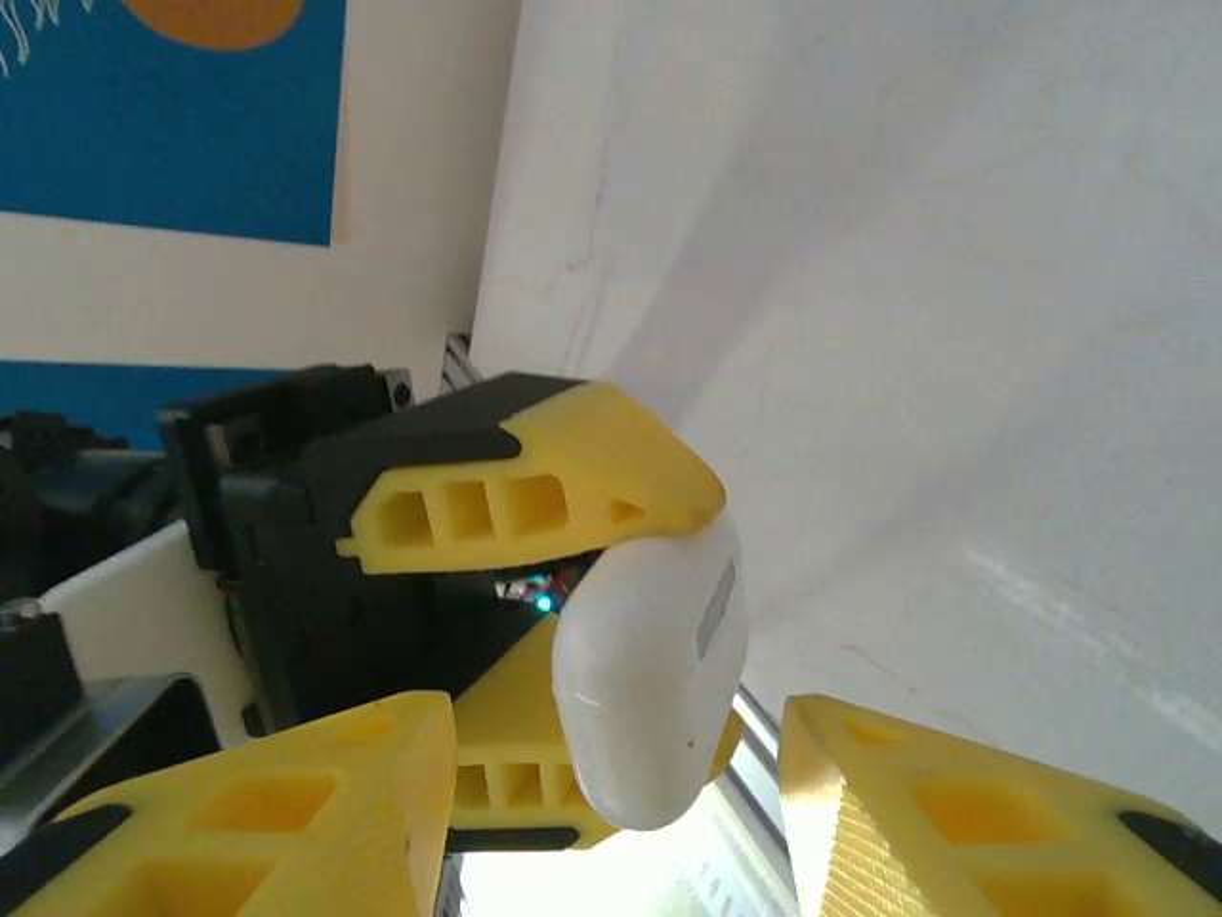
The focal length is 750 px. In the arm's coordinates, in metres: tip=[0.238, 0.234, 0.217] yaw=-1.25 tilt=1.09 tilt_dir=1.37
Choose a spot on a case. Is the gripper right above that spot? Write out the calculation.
Case: at (653, 679)
Where the gripper would land: (675, 715)
Offset right in the image ≈ -0.005 m
Offset up in the image ≈ 0.004 m
Image right, in the arm's axes = (cos(yaw), sin(yaw)) = (cos(-1.25), sin(-1.25)) = (0.315, -0.949)
Image up, in the arm's axes = (-sin(yaw), cos(yaw)) = (0.949, 0.315)
Move = offset right × image right + offset up × image up = -0.005 × (0.315, -0.949) + 0.004 × (0.949, 0.315) = (0.002, 0.006) m
New position = tip + move = (0.238, 0.234) + (0.002, 0.006) = (0.240, 0.240) m
Length of the move = √(0.002² + 0.006²) = 0.006 m
Lined up (within 0.02 m)? 0.006 < 0.02, so yes
